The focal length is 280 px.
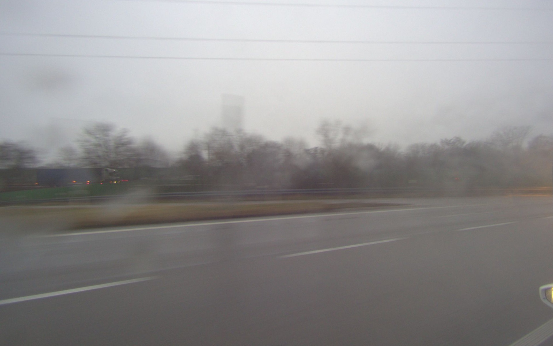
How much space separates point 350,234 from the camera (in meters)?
7.20

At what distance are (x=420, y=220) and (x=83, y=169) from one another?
237ft

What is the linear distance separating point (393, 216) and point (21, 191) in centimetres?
4714

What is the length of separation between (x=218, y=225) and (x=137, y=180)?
81.5 feet

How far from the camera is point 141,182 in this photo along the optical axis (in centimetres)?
2504

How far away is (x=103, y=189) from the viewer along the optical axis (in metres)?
27.2

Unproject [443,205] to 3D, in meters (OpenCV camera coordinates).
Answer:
(8.40, 1.50, 14.44)

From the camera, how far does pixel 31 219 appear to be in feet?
27.1

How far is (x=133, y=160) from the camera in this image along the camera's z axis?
95.0 ft

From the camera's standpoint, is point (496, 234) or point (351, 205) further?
point (351, 205)

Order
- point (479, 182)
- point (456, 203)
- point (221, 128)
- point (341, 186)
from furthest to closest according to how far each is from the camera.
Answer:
1. point (479, 182)
2. point (341, 186)
3. point (456, 203)
4. point (221, 128)

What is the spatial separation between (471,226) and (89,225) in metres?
10.9

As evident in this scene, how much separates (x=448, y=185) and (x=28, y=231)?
26.5 metres

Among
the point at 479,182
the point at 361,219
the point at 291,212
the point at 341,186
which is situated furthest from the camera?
the point at 479,182

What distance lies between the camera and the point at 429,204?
47.2 ft

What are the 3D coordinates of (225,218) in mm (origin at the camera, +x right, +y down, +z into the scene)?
(-1798, 1409, 9631)

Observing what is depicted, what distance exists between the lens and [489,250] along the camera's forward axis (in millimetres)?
5826

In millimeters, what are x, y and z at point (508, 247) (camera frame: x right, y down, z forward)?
(4879, 1476, 6020)

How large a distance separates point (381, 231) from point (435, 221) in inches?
112

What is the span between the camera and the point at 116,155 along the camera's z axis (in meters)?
31.3

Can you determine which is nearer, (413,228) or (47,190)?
(413,228)

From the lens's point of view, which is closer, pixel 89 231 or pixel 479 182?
pixel 89 231

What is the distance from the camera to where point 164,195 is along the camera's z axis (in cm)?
2632
